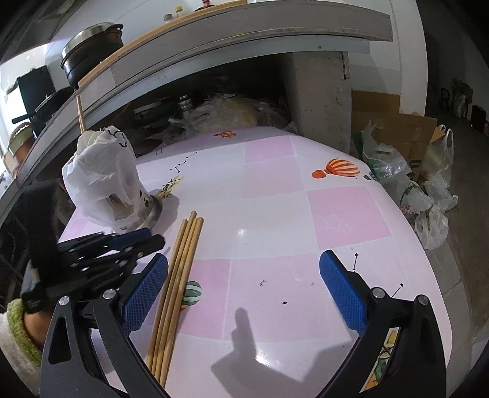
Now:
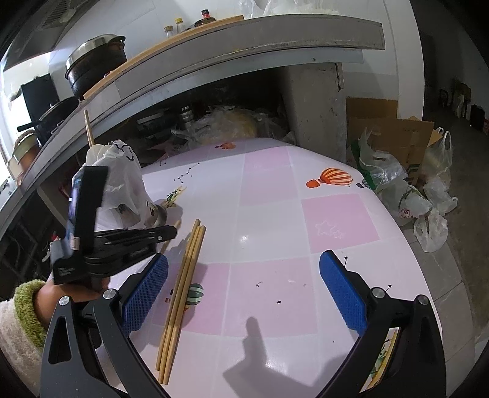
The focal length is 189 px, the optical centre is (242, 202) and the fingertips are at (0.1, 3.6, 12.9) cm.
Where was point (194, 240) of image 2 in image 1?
[191, 233]
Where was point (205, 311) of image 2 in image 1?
[204, 312]
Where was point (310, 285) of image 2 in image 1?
[318, 284]
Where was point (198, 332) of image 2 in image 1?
[197, 335]
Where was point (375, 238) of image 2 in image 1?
[385, 233]
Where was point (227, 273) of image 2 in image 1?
[227, 270]
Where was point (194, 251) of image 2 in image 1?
[191, 245]
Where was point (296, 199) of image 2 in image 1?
[301, 191]
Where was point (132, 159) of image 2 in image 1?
[125, 145]
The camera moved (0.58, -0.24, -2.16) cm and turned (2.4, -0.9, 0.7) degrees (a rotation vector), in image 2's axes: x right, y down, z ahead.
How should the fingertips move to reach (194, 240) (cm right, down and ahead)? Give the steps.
Same point in image 1: (191, 233)
Lens distortion: small
With the camera's turn undone = (191, 233) rotated by (-2.4, 0.9, -0.7) degrees = (194, 242)
Disparity in y = 242 - 240 = 2 px, too small to triangulate
Estimated depth: about 27.3 cm
Right of the camera: about -7.2 cm
Down from the camera: about 5.7 cm
Offset = (right, down, depth) - fingertips = (-7.2, 5.7, 27.3) - (0.1, 3.6, 12.9) = (-7.3, 2.1, 14.4) cm
Is that point where the fingertips would close? no
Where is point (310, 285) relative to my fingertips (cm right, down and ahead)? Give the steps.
Same point in image 1: (318, 284)
Lens distortion: too large to triangulate
Estimated depth: about 18.5 cm
Right of the camera: about 7.5 cm
Down from the camera: about 9.2 cm
Offset = (right, down, depth) - fingertips = (7.5, 9.2, 18.5) - (0.1, 3.6, 12.9) = (7.4, 5.6, 5.6) cm
Is that point where the fingertips would close? no
